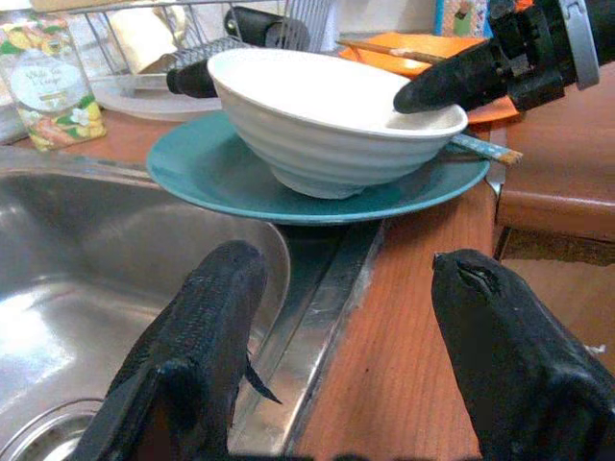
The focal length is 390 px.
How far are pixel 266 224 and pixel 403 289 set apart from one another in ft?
0.325

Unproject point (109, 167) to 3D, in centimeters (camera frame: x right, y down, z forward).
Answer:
(-18.5, -6.0, 35.7)

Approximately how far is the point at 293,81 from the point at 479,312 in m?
0.262

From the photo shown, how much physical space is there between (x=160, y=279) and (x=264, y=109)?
257mm

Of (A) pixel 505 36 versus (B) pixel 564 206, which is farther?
(B) pixel 564 206

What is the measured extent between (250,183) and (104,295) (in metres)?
0.248

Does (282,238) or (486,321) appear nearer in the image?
(486,321)

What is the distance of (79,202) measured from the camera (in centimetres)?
36.2

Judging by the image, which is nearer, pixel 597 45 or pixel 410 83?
pixel 597 45

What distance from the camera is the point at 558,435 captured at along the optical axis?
0.060 meters

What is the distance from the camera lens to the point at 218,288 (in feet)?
0.246

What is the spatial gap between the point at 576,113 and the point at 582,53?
252mm

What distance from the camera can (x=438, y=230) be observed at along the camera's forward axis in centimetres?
24.5

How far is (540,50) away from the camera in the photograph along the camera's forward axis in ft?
0.708

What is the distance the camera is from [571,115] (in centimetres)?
40.5

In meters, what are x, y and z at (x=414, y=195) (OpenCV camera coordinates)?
(0.065, -0.023, 0.244)

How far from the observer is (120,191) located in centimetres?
33.9

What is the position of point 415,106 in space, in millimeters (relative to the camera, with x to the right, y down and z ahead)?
(72, -86, 265)

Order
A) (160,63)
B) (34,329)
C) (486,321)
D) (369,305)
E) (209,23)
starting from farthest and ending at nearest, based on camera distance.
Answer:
1. (209,23)
2. (160,63)
3. (34,329)
4. (369,305)
5. (486,321)

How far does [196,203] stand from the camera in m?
0.197

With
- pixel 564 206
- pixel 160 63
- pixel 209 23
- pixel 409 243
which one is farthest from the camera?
pixel 209 23

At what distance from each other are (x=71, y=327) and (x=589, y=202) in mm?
479

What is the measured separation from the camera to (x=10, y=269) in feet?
1.297
